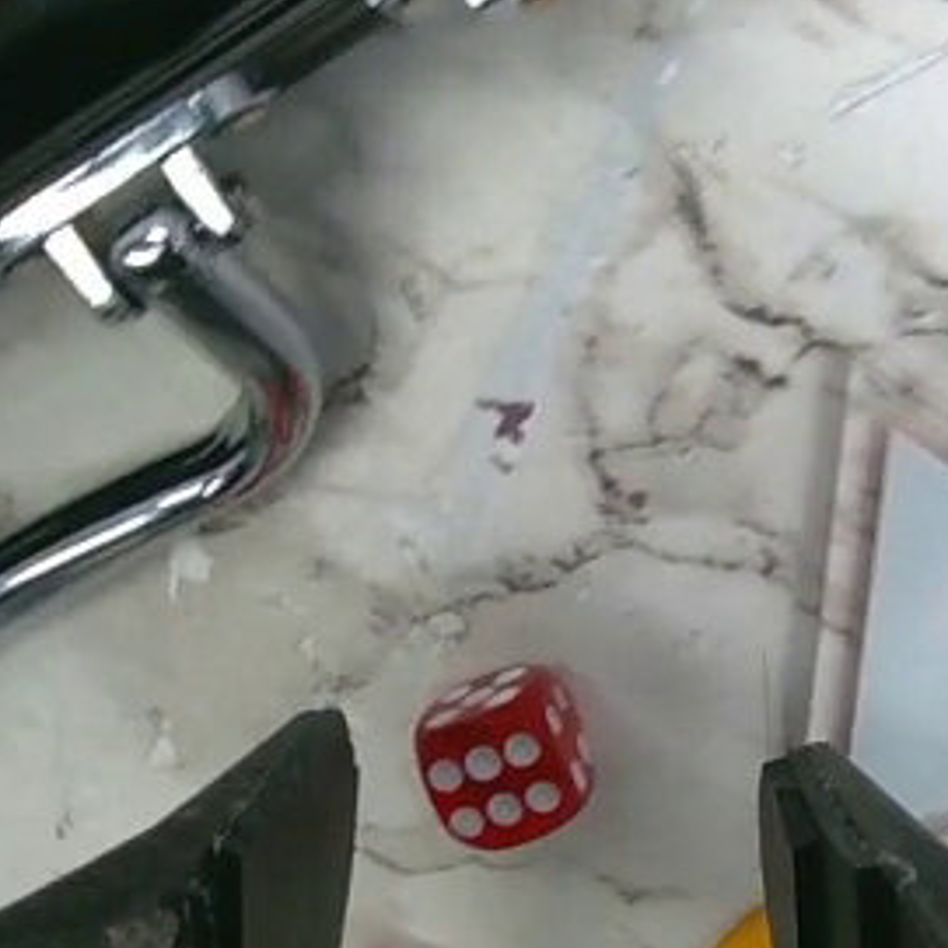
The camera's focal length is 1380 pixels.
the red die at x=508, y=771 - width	2.0 centimetres
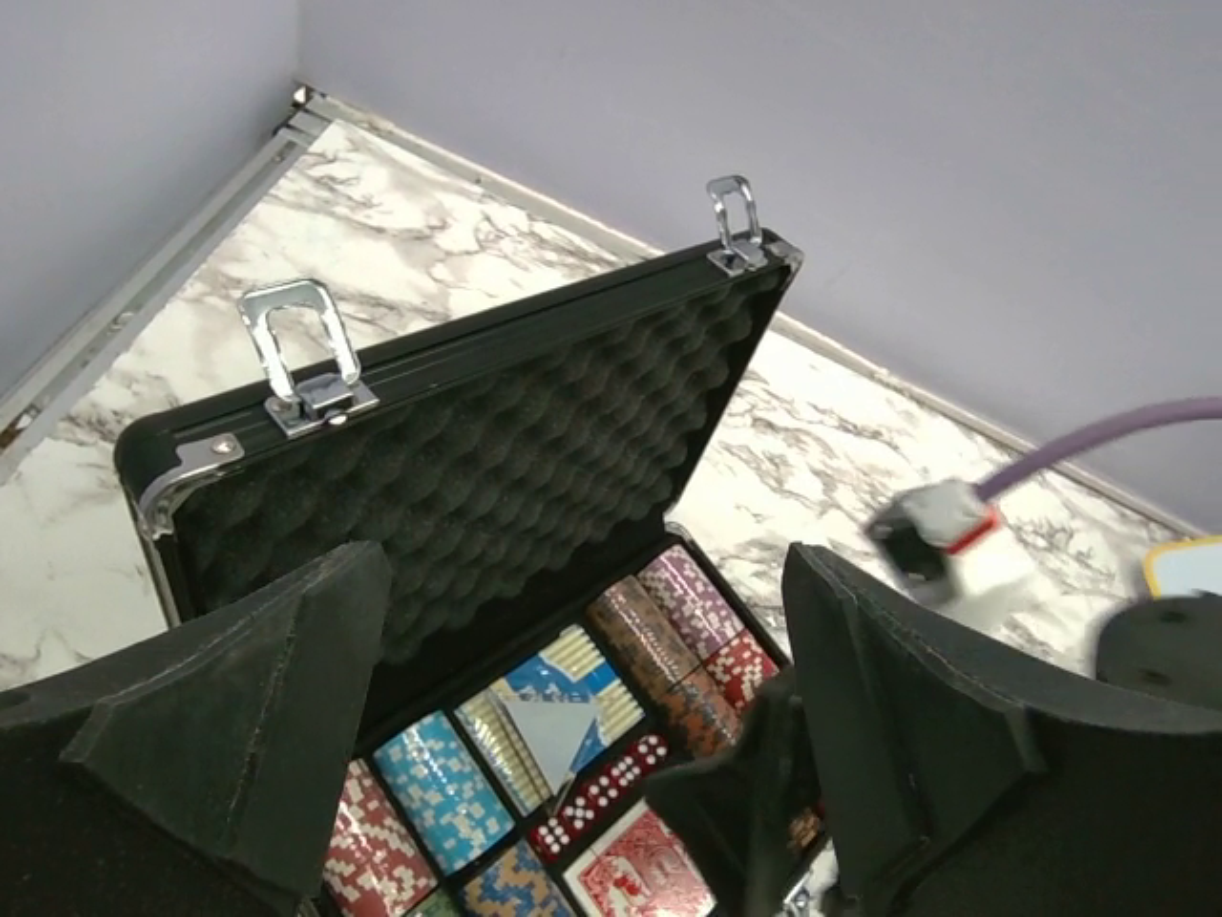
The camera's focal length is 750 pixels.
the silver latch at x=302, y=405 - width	2.4 centimetres
